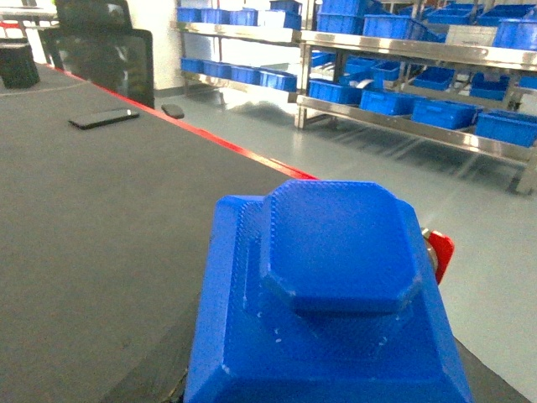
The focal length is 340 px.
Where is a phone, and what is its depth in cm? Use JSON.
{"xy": [104, 118], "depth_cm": 91.0}
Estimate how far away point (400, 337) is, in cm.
6.3
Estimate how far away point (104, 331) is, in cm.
33.1
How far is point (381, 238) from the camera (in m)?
0.064
